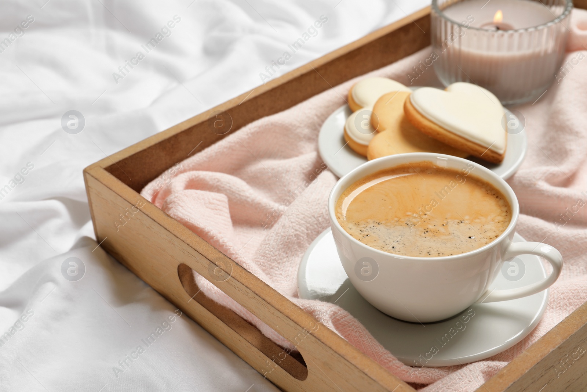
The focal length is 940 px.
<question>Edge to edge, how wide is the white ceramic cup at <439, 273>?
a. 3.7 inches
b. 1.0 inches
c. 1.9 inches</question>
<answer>a</answer>
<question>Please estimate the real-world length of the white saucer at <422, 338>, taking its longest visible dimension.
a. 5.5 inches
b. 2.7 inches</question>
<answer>a</answer>
